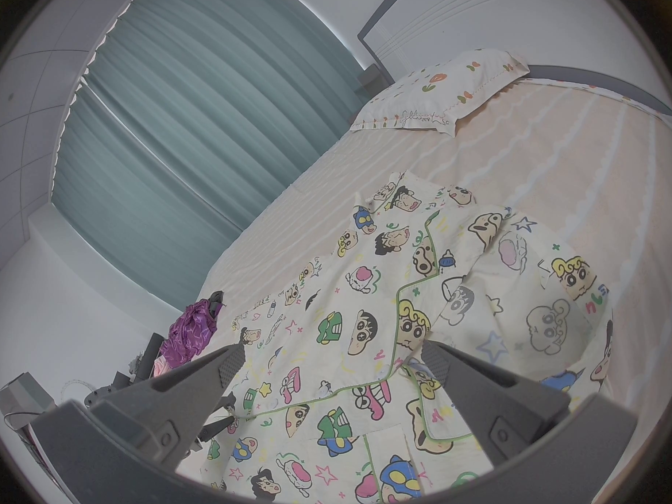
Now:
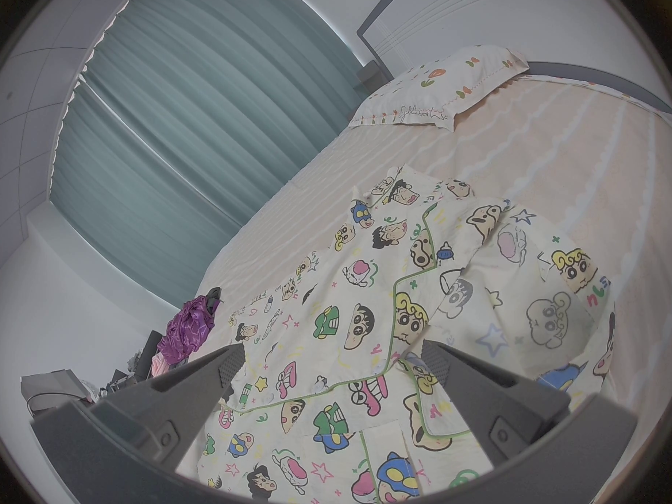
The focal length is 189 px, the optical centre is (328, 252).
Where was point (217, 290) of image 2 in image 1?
[219, 294]
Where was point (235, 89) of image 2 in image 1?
[236, 93]
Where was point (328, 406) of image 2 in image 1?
[332, 410]
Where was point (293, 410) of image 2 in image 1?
[297, 414]
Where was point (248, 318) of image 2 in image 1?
[251, 322]
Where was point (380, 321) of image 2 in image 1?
[383, 328]
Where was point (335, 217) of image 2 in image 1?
[337, 222]
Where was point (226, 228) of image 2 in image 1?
[226, 233]
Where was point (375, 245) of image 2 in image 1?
[377, 252]
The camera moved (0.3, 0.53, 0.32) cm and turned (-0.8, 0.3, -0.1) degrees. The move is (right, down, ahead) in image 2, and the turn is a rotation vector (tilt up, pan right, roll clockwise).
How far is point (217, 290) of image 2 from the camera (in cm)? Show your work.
Match in image 1: (219, 294)
Lens distortion: too large to triangulate
Depth by eye ≈ 70.3 cm
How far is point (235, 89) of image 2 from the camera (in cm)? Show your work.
Match in image 1: (236, 93)
Lens distortion: too large to triangulate
Depth by eye ≈ 100.5 cm
